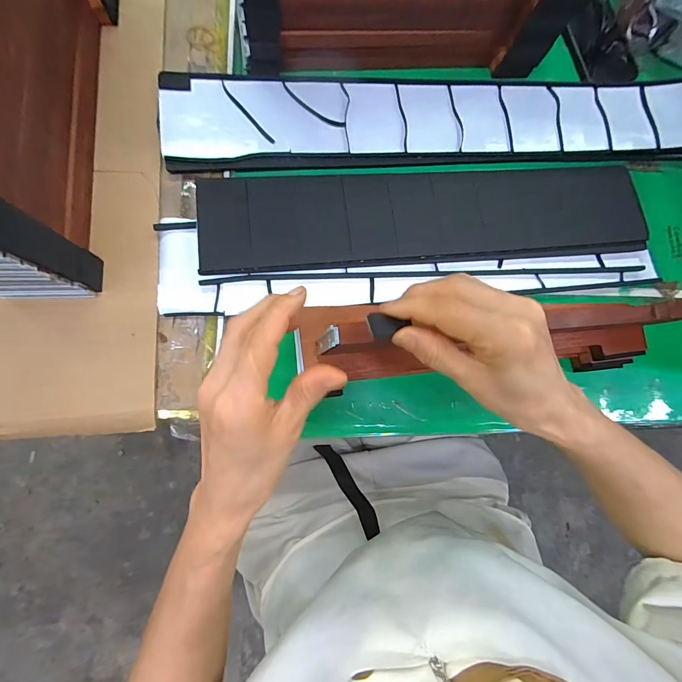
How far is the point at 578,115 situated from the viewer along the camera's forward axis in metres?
0.434

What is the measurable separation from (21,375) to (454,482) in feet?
1.531

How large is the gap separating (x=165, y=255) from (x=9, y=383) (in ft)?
0.580

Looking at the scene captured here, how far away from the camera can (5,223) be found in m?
0.237

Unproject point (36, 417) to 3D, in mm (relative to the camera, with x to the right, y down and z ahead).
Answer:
(-275, 68, 335)

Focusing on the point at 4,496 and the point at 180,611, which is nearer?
the point at 180,611

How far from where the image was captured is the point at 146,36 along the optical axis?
39.5 centimetres

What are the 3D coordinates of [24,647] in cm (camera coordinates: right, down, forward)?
(-74.6, 72.4, 88.8)

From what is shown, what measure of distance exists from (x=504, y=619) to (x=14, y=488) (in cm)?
118.2

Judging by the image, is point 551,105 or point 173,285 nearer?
point 173,285

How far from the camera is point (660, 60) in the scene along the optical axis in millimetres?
476

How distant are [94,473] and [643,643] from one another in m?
1.099

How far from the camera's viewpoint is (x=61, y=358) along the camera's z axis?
13.47 inches

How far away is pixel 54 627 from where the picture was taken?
2.950ft

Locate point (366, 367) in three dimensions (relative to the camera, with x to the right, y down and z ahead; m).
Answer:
(0.023, 0.024, 0.330)

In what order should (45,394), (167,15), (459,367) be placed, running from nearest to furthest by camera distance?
(459,367) → (45,394) → (167,15)

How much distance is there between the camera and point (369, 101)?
40.1 cm

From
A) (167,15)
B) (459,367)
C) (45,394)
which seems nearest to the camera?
(459,367)

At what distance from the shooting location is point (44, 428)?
33.8 cm

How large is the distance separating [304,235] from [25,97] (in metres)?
0.236

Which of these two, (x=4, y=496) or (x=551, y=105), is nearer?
(x=551, y=105)

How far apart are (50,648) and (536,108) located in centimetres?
145.1

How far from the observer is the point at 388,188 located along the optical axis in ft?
1.251
